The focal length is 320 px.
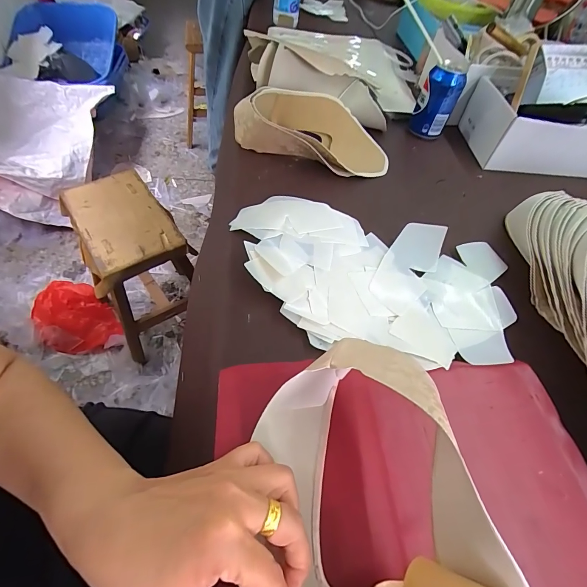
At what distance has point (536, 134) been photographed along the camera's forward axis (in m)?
0.52

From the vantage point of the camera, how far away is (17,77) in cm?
143.3

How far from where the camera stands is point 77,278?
1.18m

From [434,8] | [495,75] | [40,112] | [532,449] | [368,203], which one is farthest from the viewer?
[40,112]

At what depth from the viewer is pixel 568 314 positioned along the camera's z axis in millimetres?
339

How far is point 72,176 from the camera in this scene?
1221mm

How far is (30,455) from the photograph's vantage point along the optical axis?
0.22m

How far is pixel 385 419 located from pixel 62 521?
224mm

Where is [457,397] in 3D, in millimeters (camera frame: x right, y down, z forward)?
(147, 93, 288)

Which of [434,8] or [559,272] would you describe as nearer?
[559,272]

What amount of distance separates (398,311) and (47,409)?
0.34 m

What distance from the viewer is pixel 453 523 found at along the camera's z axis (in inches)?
7.23

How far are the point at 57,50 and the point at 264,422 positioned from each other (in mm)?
2107

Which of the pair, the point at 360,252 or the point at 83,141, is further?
the point at 83,141

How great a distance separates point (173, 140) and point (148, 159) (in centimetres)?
21.1

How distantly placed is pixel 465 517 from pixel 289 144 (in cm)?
47.4

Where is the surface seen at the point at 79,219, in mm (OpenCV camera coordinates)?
(-500, -172, 752)

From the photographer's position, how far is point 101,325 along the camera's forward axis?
3.413ft

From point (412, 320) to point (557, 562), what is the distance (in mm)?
212

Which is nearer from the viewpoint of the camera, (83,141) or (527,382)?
(527,382)

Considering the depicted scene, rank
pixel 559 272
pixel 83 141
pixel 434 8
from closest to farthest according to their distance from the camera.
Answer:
pixel 559 272 < pixel 434 8 < pixel 83 141

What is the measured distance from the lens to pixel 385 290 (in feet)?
1.24

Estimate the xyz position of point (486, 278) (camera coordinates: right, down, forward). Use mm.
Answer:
(241, -18, 404)
